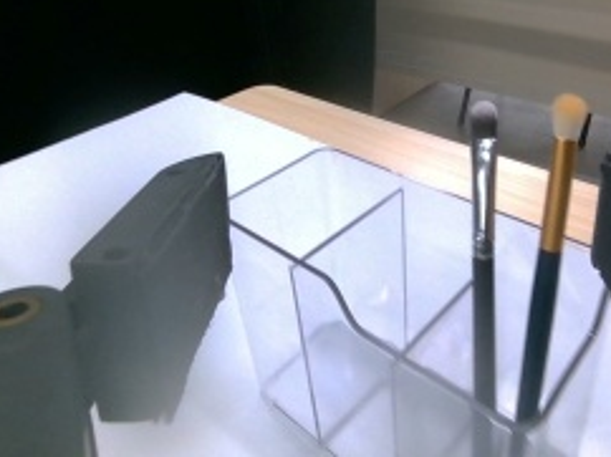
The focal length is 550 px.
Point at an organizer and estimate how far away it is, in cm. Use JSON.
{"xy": [387, 321], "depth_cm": 23.2}
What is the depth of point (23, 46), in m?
1.143
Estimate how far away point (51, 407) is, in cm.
4.8
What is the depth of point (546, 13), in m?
1.397
